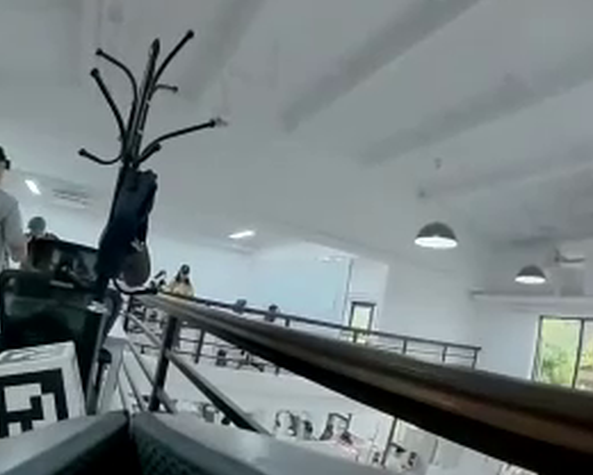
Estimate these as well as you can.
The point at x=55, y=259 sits 1.22m from the camera.
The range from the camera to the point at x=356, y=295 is 7.25m.
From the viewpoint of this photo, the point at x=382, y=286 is 7.45m away.
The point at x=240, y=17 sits 3.39m from the camera.
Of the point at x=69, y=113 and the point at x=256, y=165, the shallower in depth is the point at x=69, y=113.
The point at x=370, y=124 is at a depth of 5.30m.
